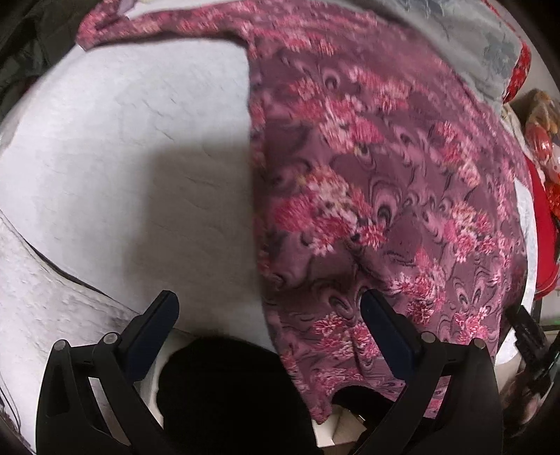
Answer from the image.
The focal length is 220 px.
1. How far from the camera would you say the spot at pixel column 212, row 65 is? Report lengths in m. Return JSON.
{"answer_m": 0.152}
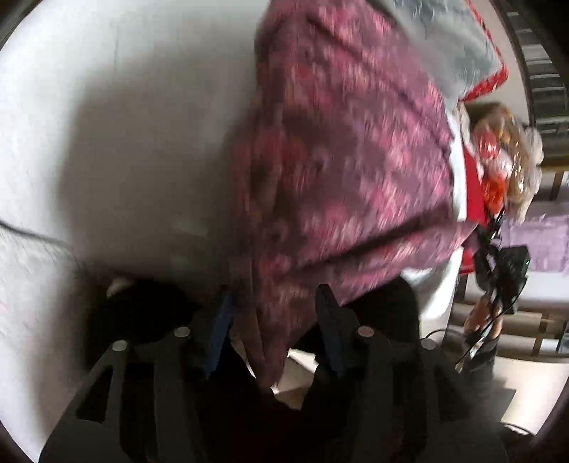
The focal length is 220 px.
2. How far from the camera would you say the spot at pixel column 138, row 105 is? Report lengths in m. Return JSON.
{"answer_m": 0.104}
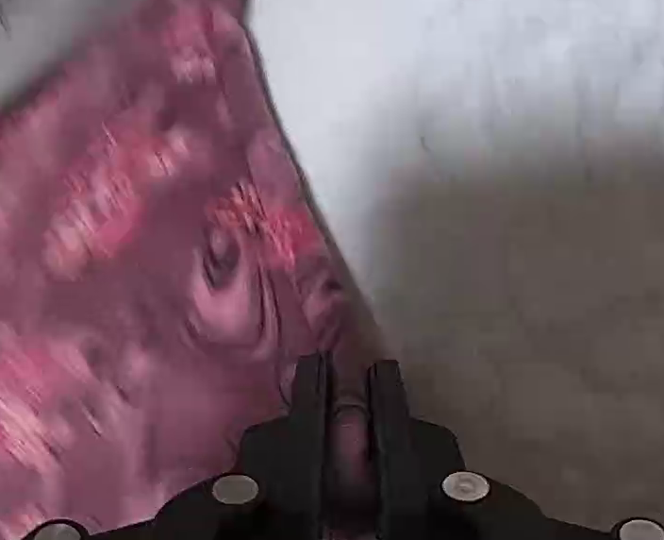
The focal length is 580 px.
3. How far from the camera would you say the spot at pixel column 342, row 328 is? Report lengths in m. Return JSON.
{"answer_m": 0.139}
